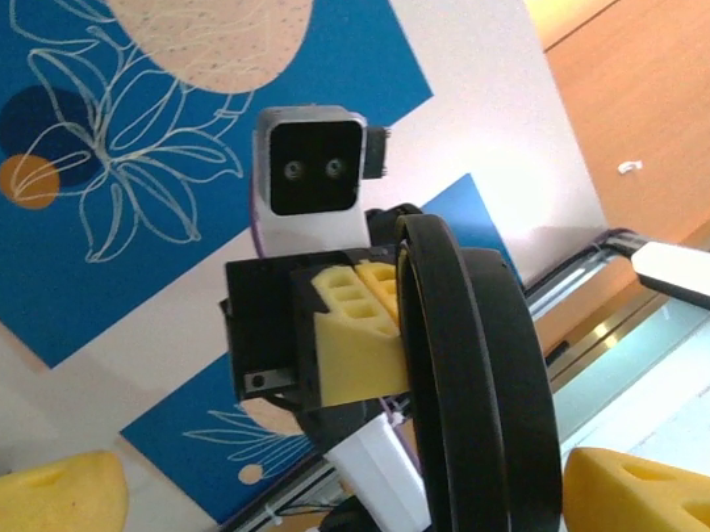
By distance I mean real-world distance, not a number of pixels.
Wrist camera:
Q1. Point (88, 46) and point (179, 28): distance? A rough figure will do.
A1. 10 cm.

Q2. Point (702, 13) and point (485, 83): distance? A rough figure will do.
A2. 65 cm.

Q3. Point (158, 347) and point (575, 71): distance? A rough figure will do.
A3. 90 cm.

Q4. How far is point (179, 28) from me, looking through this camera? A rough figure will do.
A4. 58 cm.

